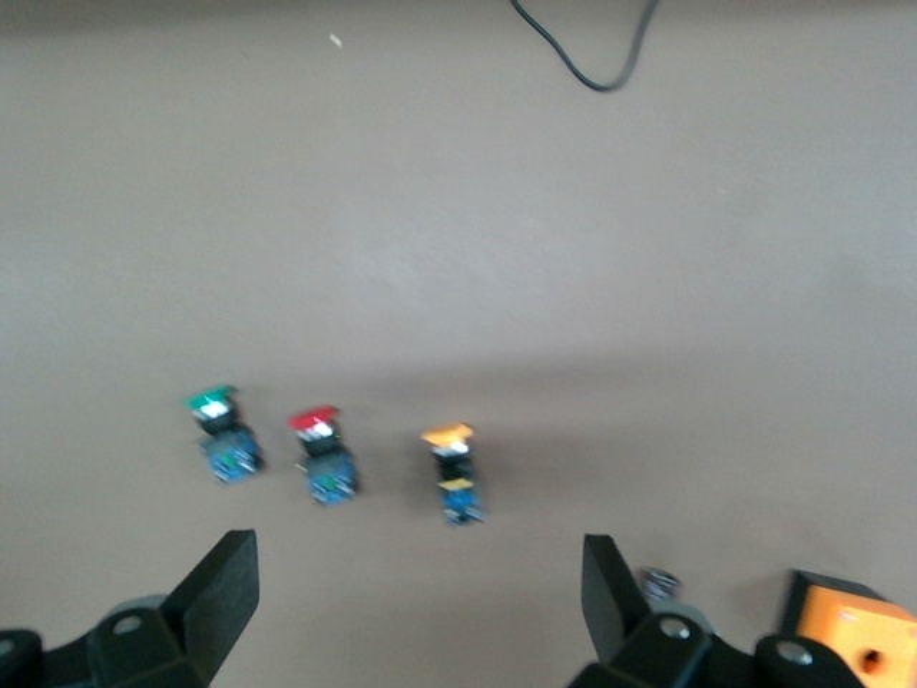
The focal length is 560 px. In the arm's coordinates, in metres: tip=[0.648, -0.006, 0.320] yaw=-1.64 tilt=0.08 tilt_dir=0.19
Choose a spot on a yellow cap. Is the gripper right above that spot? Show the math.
Yellow cap: at (453, 433)
Where the gripper would land: (453, 399)
Gap right in the image ≈ 0.000 m
Gap up in the image ≈ -0.025 m
Image right, in the arm's axes = (cos(yaw), sin(yaw)) = (cos(-1.64), sin(-1.64)) = (-0.069, -0.998)
Image up, in the arm's axes = (-sin(yaw), cos(yaw)) = (0.998, -0.069)
Move = gap right × image right + gap up × image up = 0.000 × (-0.069, -0.998) + (-0.025) × (0.998, -0.069) = (-0.025, 0.002) m
New position = tip + move = (0.648, -0.006) + (-0.025, 0.002) = (0.623, -0.004) m
Length of the move = √((-0.025)² + 0.002²) = 0.025 m
Lined up (within 0.02 m)? 0.025 ≥ 0.02, so no
